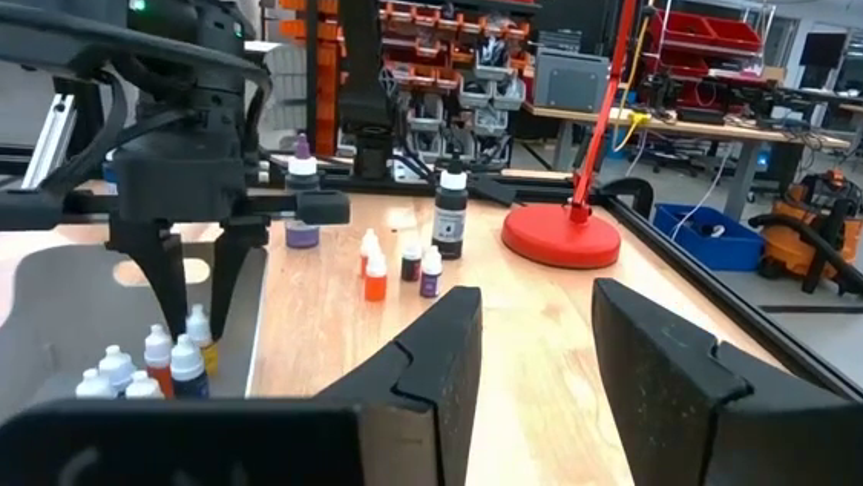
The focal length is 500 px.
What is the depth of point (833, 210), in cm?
260.1
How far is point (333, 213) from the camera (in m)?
0.309
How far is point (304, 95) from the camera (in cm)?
279.7
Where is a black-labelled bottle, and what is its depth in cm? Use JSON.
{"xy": [451, 192], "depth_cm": 52.1}
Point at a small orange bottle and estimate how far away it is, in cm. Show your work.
Position in the image: (376, 272)
Endpoints: (376, 250), (376, 301)
Size in pixels = 301 − 250 = 51 px
True size ≈ 4.5 cm
Depth = focal length × true size ÷ size in pixels = 500 × 4.5 ÷ 51 = 44.1 cm
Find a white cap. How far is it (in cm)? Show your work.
Position in the image: (186, 354)
Endpoints: (187, 336), (187, 379)
Size in pixels = 379 − 336 = 43 px
True size ≈ 2.5 cm
Depth = focal length × true size ÷ size in pixels = 500 × 2.5 ÷ 43 = 29.1 cm
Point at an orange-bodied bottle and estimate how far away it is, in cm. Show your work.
Position in the image: (158, 339)
Endpoints: (156, 324), (159, 382)
Size in pixels = √((159 − 156)² + (382 − 324)²) = 58 px
True size ≈ 3.5 cm
Depth = focal length × true size ÷ size in pixels = 500 × 3.5 ÷ 58 = 30.2 cm
